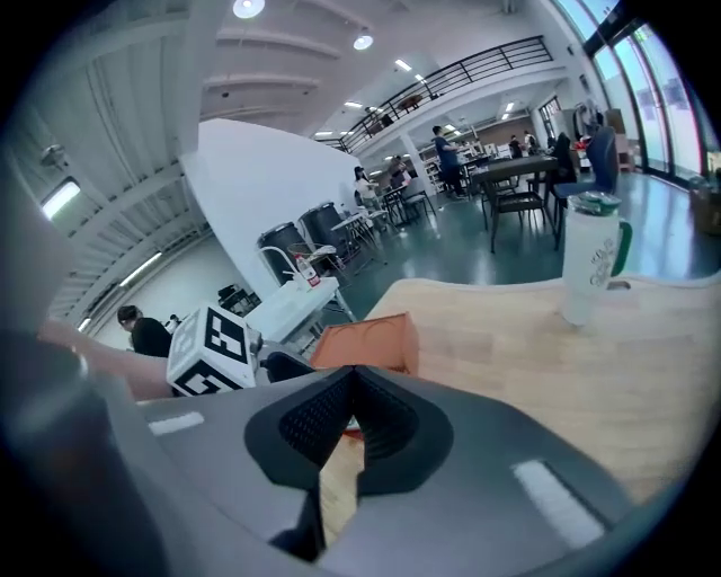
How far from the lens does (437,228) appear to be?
2.302 meters

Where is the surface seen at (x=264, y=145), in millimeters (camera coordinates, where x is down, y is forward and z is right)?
(-2452, 2279, -1654)

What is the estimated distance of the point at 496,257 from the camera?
3.781 ft

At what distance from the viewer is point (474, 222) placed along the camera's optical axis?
1867 millimetres

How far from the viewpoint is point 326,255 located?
1953mm

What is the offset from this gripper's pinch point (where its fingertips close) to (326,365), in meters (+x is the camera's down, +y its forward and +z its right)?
(0.127, 0.254, -0.066)

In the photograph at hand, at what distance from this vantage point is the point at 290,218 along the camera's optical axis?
2.547m

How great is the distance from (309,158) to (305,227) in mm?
1699

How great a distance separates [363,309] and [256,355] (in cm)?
133.5

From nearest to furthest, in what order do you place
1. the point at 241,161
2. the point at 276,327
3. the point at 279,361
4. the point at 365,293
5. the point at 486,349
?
1. the point at 279,361
2. the point at 486,349
3. the point at 276,327
4. the point at 365,293
5. the point at 241,161

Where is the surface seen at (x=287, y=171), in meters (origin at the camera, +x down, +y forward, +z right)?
(-2.032, 2.602, -1.261)

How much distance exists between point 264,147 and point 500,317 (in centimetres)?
373.6

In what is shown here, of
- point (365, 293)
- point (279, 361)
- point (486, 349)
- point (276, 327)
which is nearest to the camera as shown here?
point (279, 361)

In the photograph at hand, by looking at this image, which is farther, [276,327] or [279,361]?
[276,327]

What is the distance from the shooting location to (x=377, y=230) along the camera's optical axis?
379.3cm

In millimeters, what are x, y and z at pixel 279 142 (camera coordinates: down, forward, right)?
(-2729, 2528, -1497)

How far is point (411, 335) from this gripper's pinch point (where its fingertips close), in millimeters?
291

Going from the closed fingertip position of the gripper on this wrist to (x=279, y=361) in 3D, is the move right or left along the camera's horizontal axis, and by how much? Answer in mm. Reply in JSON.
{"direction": "left", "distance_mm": 109}

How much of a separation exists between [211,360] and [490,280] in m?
1.371

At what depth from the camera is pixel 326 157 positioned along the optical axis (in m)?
3.380

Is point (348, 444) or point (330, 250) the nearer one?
point (348, 444)

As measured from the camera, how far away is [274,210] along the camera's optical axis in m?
2.339

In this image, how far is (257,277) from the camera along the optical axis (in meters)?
1.869

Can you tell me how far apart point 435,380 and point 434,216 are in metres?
3.218

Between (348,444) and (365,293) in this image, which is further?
(365,293)

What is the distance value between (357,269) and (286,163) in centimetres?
238.3

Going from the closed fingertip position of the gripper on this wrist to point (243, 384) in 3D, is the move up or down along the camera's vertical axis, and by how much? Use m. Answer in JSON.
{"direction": "down", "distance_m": 0.040}
